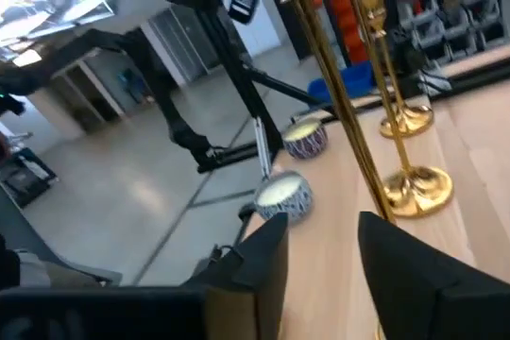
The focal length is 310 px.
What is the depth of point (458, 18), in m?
2.10
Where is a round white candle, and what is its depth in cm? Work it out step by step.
Location: (284, 187)
Opposite edges: (258, 203), (299, 177)
Span in pixels = sqrt((299 - 258)^2 + (203 - 177)^2) = 49 px
True span ≈ 5.3 cm
Depth = focal length * true span / span in pixels = 310 * 5.3 / 49 = 33.5 cm
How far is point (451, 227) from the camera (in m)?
0.24
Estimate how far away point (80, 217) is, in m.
3.79
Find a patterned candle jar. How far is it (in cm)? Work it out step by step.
Location: (305, 136)
Opposite edges: (286, 149), (325, 130)
Span in pixels = sqrt((325 - 286)^2 + (149 - 130)^2) = 43 px
True span ≈ 5.9 cm
Depth = focal length * true span / span in pixels = 310 * 5.9 / 43 = 42.5 cm
